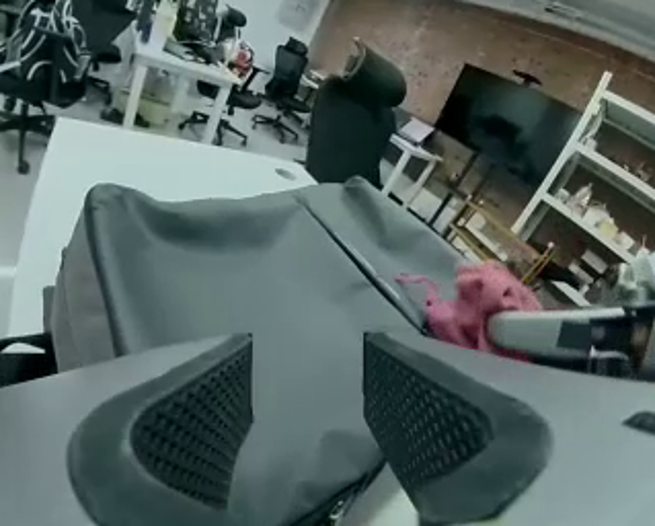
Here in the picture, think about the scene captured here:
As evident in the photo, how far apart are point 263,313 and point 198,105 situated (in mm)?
3486

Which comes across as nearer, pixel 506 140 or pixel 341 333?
pixel 341 333

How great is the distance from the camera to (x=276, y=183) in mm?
687

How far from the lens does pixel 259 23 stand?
400.1 cm

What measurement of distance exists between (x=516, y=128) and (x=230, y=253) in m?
2.88

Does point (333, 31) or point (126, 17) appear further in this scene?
point (333, 31)

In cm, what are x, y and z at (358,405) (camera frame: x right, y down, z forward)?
(2.0, 9.3, 20.2)

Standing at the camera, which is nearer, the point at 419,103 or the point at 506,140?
the point at 506,140

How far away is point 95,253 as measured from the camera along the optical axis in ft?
0.61

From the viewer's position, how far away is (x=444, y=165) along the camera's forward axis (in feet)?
10.06

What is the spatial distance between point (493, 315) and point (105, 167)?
559 millimetres

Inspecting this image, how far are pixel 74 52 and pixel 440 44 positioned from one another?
3657 millimetres

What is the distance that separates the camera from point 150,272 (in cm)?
20.0

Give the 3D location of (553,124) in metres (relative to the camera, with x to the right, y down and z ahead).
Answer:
(1.890, -1.036, 2.066)

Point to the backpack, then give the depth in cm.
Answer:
[228,274], 24.7 cm

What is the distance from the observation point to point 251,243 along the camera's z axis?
0.28m

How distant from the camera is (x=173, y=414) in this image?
70mm

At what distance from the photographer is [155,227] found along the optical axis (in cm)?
23.8
